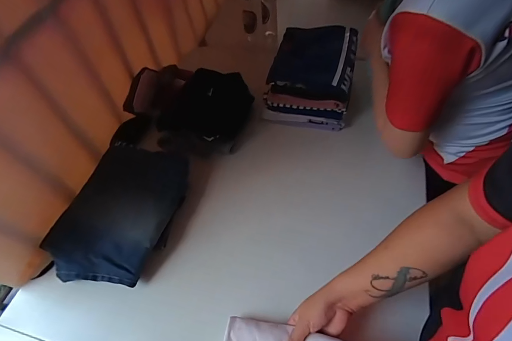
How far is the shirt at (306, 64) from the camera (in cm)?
73.1
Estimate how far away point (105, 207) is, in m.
0.58
